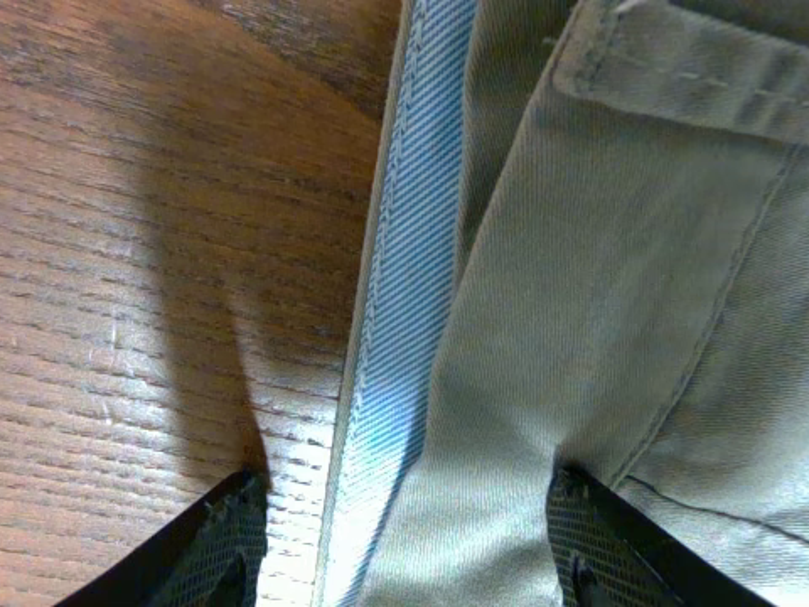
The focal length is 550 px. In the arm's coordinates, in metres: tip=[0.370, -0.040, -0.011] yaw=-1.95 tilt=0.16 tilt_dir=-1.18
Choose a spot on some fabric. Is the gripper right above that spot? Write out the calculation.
Fabric: pixel (691, 348)
Going straight down, the gripper lands at: (401, 487)
Error right in the picture ≈ 0.049 m
Error up in the picture ≈ 0.026 m
Picture right, in the arm's axes = (cos(yaw), sin(yaw)) = (cos(-1.95), sin(-1.95)) = (-0.370, -0.929)
Picture up, in the arm's axes = (-sin(yaw), cos(yaw)) = (0.929, -0.370)
Move = error right · picture right + error up · picture up = 0.049 · (-0.370, -0.929) + 0.026 · (0.929, -0.370) = (0.006, -0.055) m
Goal = tip + move = (0.370, -0.040) + (0.006, -0.055) = (0.376, -0.095) m
Length of the move = √(0.006² + (-0.055)²) = 0.055 m
Lined up (within 0.02 m)? 0.055 ≥ 0.02, so no
